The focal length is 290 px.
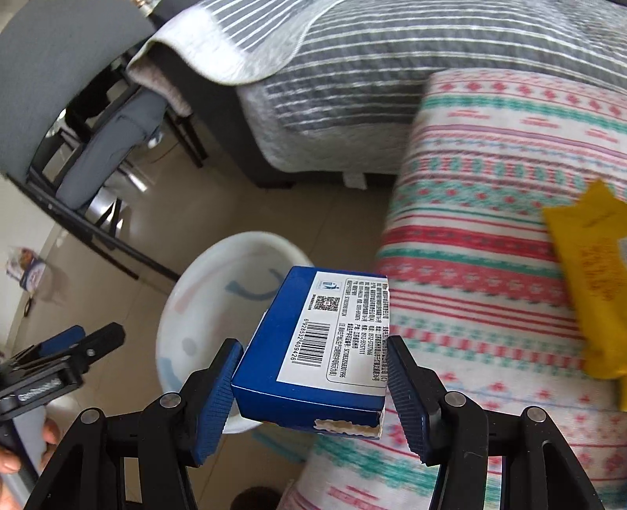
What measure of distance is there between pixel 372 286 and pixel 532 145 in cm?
20.1

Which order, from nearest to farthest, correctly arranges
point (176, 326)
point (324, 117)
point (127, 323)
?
point (176, 326), point (324, 117), point (127, 323)

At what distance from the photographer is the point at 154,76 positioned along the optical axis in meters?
0.475

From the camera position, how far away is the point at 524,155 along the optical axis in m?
0.181

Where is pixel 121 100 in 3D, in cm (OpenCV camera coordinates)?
(-144.1, -122.4, 155.9)

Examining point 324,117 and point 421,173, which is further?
point 324,117

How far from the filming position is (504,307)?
146mm

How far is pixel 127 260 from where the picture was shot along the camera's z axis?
3.269 ft

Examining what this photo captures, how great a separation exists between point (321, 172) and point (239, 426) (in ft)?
1.737

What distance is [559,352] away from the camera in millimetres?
119

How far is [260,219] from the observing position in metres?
0.773

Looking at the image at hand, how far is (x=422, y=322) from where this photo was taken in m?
0.165

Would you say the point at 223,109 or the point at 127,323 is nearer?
the point at 223,109

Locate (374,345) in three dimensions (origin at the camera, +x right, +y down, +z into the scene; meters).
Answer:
(0.020, 0.028, 0.098)

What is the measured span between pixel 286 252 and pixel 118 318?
36.20 inches

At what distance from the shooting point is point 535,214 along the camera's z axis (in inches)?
6.28

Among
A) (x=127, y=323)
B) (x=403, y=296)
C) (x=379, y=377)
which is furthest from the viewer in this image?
(x=127, y=323)

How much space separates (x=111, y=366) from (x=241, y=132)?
2.729 ft

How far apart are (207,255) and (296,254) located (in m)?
0.113

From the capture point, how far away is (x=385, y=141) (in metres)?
0.442

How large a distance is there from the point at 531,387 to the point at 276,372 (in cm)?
13.9

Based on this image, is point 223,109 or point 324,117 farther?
point 223,109

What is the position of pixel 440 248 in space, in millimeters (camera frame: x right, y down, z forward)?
(82, -11, 181)
